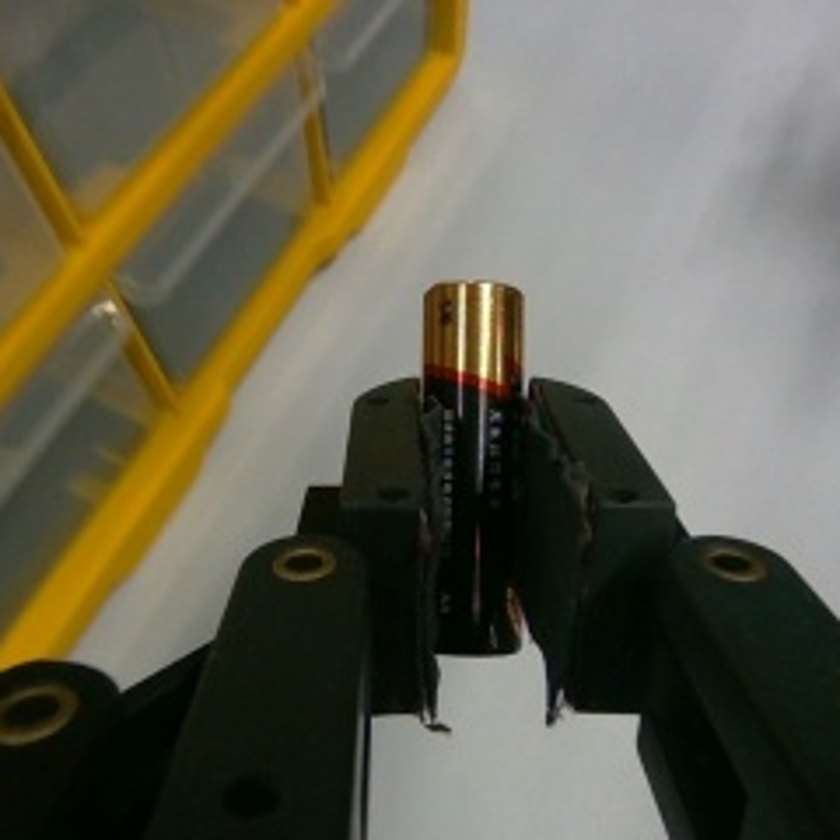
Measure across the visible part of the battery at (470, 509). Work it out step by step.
Physical span ≈ 4.9 cm
Edges: (469, 653), (473, 282)
Apparent span = sqrt((473 - 469)^2 + (653 - 282)^2) = 371 px
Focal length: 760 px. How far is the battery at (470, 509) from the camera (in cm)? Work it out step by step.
Depth = focal length * physical span / apparent span = 760 * 4.9 / 371 = 10.0 cm
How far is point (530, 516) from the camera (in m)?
0.096
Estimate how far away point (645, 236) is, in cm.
36.5
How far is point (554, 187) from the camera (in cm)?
38.1
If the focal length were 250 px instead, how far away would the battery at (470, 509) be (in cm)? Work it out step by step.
Depth = focal length * physical span / apparent span = 250 * 4.9 / 371 = 3.3 cm
